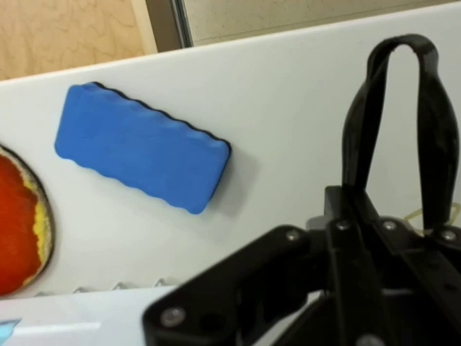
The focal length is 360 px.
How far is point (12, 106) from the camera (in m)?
0.248
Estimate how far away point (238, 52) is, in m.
0.225
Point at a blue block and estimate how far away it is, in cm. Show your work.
Position in the image: (119, 137)
Endpoints: (62, 112), (218, 180)
Apparent size = √((218 − 62)² + (180 − 112)²) = 170 px
Actual size ≈ 10.6 cm
Distance from the camera = focal length × actual size ÷ apparent size = 360 × 10.6 ÷ 170 = 22.4 cm
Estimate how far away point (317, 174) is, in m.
0.249
